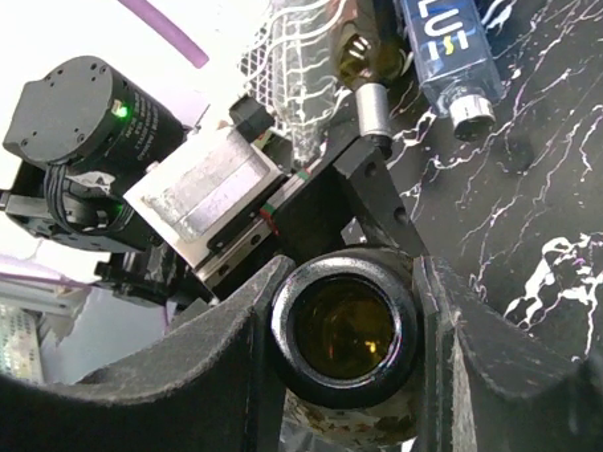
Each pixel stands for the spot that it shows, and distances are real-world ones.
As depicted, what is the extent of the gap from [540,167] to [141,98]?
0.295 meters

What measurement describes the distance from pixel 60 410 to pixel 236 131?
18.1 cm

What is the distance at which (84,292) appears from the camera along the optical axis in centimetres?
93.7

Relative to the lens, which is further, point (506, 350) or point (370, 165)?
point (370, 165)

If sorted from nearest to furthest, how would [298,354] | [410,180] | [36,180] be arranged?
[298,354]
[36,180]
[410,180]

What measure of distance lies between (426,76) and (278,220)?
239 millimetres

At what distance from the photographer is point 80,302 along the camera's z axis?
0.938 m

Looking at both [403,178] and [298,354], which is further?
[403,178]

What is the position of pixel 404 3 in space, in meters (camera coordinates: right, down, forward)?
(0.089, -0.192, 0.479)

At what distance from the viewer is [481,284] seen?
0.431m

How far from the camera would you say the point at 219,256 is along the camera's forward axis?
0.803 ft

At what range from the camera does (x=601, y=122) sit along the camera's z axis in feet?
1.297

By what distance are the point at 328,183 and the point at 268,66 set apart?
17.64 inches

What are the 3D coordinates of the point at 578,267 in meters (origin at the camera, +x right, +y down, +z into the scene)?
(0.193, 0.029, 0.378)

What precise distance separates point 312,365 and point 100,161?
0.193 metres

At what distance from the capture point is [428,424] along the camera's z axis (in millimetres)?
111

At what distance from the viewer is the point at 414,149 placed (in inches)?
20.76

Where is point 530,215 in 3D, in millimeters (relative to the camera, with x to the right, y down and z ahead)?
(174, -8, 417)

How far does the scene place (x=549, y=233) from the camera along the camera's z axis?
0.401 m

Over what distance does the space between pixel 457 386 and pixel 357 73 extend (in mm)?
483

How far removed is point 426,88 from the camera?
439 mm

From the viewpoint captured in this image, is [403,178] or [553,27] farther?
[403,178]

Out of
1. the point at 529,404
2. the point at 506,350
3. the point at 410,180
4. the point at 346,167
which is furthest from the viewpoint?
the point at 410,180
